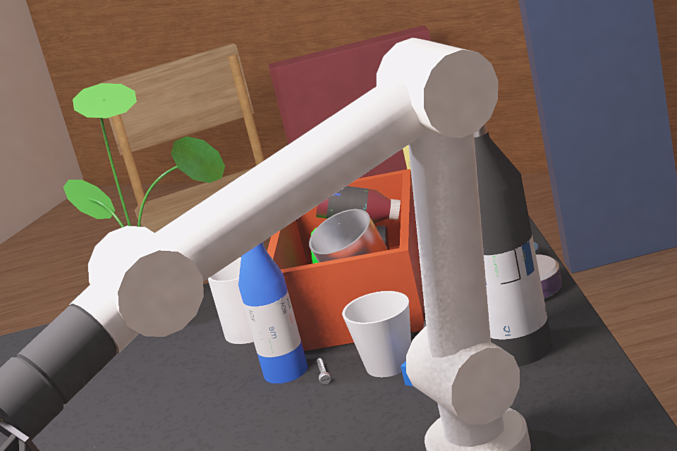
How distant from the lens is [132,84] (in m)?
3.819

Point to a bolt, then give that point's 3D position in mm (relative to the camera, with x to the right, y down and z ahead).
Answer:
[323, 374], at (-19, 191, 1679)

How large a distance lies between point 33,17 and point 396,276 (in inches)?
160.41

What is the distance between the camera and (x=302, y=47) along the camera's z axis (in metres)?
4.918

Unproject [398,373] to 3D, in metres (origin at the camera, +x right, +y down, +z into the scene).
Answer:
(0.077, 0.189, 1.668)

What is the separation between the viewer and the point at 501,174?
1.536 m

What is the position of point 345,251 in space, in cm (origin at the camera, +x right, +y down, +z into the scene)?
(1.0, 3.4, 173.0)

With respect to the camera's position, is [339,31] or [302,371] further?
[339,31]

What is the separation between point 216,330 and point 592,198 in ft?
7.033

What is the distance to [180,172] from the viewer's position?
5465 millimetres

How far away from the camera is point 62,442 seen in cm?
170.2

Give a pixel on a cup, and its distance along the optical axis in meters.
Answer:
(381, 336), 1.635 meters

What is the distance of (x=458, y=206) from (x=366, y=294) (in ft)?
1.331

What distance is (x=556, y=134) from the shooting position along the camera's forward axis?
3742 millimetres

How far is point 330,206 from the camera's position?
188.2 cm

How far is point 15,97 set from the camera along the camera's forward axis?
5375 mm

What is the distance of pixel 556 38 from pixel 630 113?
32.1 centimetres

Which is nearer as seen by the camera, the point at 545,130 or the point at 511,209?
the point at 511,209
